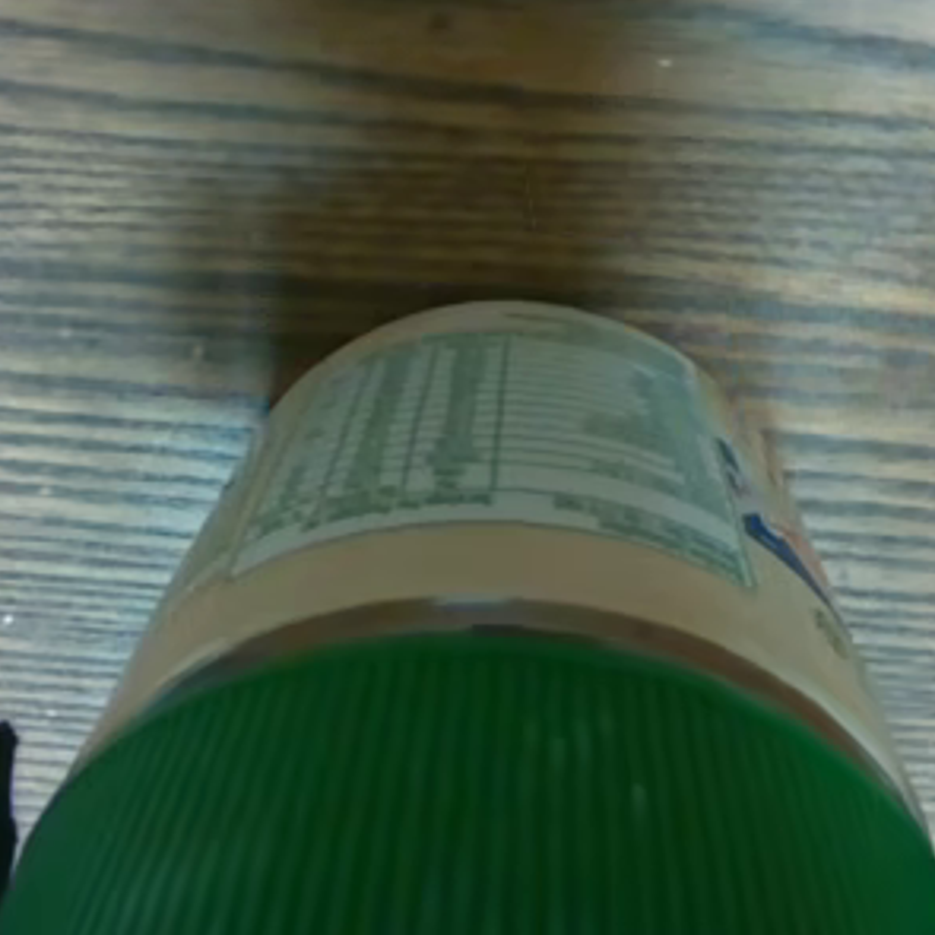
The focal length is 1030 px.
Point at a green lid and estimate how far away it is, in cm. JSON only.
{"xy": [435, 797], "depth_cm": 5.6}
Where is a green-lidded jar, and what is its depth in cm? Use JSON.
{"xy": [492, 740], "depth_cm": 5.9}
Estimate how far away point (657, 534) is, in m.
0.077
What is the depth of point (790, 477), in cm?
12.6
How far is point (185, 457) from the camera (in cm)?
12.7
